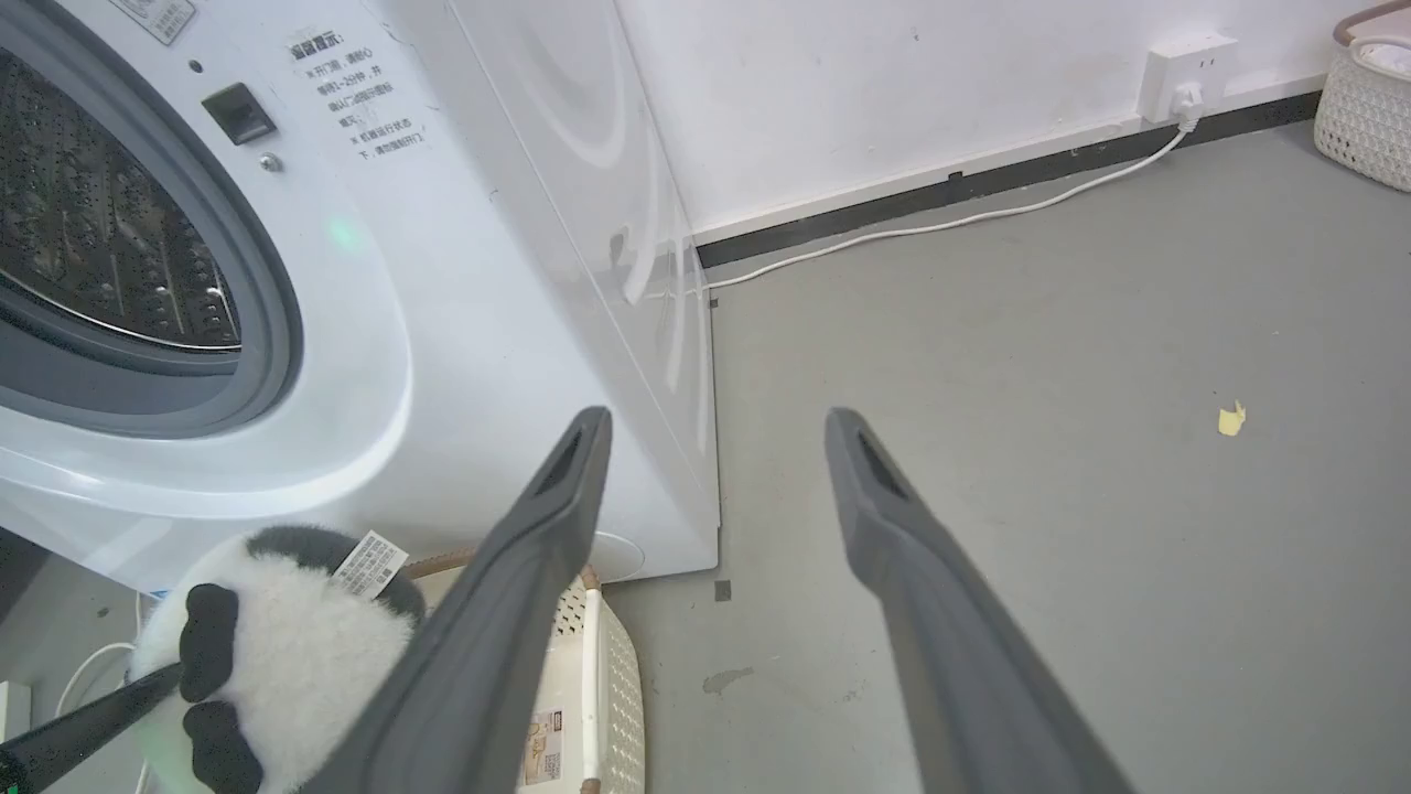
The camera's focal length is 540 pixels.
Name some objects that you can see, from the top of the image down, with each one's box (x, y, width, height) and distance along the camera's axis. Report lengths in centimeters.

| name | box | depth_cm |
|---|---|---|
| white washing machine | [0, 0, 719, 591] | 28.6 |
| white wall socket | [1138, 33, 100, 91] | 64.7 |
| white power plug | [1172, 83, 34, 50] | 67.6 |

